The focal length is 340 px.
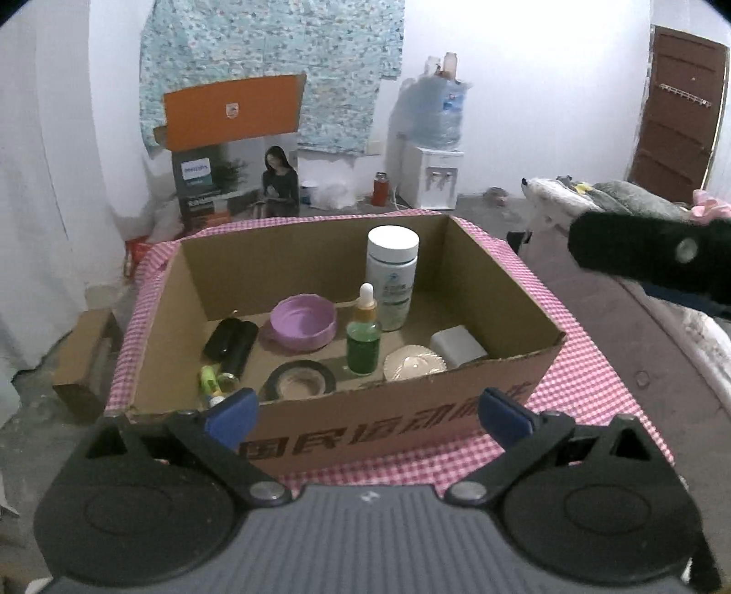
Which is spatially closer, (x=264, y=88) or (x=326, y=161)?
(x=264, y=88)

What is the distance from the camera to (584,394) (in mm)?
323

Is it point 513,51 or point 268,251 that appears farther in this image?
point 513,51

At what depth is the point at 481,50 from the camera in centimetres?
145.3

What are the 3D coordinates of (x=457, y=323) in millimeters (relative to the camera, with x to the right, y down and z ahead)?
(107, 13, 402)

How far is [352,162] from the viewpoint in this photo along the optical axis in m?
1.766

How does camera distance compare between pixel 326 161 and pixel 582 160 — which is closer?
pixel 326 161

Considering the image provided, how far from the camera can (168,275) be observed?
0.265 meters

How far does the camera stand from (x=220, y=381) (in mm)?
301

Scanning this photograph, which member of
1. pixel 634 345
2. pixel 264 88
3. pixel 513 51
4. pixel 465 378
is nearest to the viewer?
pixel 465 378

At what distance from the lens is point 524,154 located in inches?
77.25

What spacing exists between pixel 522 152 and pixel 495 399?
236.4 centimetres

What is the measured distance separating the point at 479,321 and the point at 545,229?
548 millimetres

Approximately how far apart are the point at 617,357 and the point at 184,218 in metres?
1.332

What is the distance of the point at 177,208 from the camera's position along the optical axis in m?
1.310

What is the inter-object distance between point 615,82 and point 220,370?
10.173ft

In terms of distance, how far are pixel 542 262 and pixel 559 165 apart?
1.872 meters

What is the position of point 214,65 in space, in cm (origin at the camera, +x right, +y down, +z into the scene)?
(-75.0, -120.9, 121.2)

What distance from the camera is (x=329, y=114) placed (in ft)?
5.122

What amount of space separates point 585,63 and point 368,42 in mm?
1607

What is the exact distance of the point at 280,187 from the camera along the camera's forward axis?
1.133 metres

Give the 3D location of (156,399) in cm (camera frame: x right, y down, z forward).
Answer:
(-14.6, 6.0, 19.7)

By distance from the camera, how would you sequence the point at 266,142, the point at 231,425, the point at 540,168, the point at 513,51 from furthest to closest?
the point at 540,168
the point at 513,51
the point at 266,142
the point at 231,425
